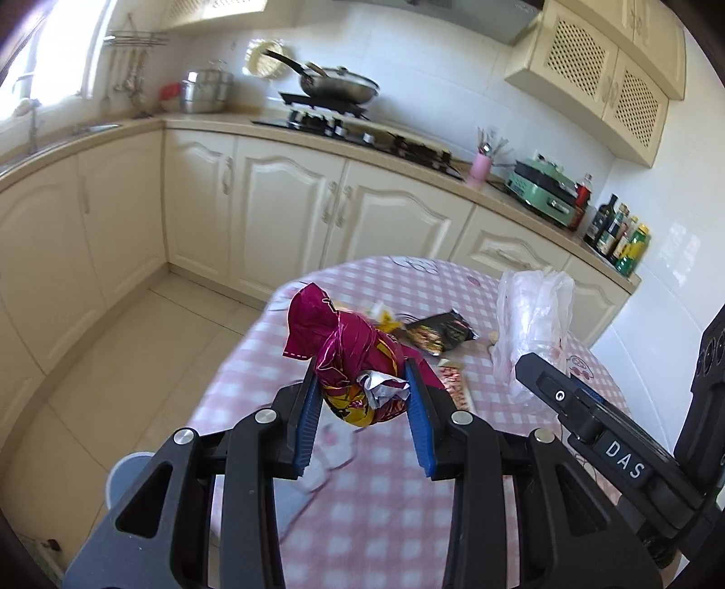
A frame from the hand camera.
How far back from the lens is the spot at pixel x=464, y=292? About 396 millimeters.
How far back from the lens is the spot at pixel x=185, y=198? About 954 millimeters.
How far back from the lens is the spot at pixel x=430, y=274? About 408 millimeters.
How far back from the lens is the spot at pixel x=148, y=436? About 620 millimeters.
